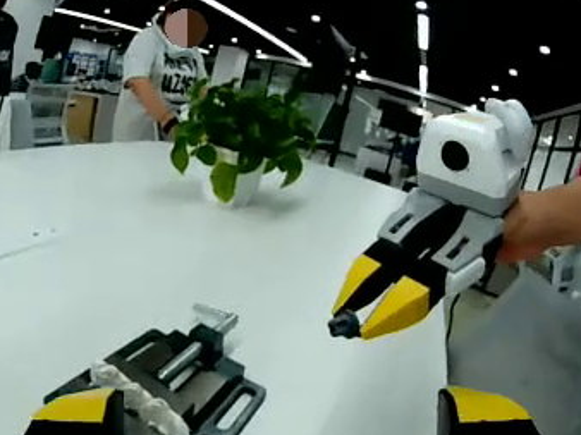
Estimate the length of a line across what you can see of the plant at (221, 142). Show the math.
Real size ≈ 28.1 cm
Opposite edges: (176, 138), (299, 151)
Size in pixels = sqrt((299 - 176)^2 + (151 - 138)^2) = 124 px
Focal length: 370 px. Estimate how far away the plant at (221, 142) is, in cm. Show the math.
Depth = focal length * real size / size in pixels = 370 * 28.1 / 124 = 83.8 cm
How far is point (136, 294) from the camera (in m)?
0.42
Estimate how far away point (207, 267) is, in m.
0.53
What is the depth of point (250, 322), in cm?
42.9
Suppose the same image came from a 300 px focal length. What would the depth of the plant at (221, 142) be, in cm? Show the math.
Depth = focal length * real size / size in pixels = 300 * 28.1 / 124 = 68.0 cm
